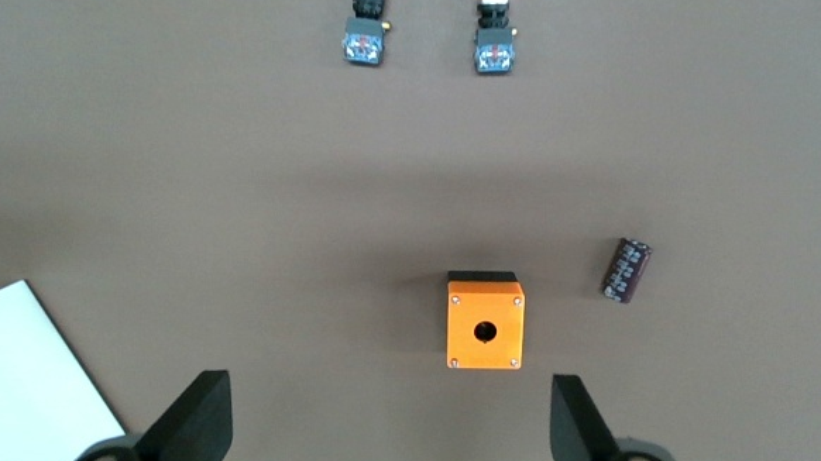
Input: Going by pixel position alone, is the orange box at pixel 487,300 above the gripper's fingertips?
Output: Yes
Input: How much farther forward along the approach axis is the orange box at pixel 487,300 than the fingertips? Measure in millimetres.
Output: Around 349 millimetres
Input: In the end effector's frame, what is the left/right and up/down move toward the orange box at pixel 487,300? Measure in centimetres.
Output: Right: 6.6 centimetres, down: 8.8 centimetres
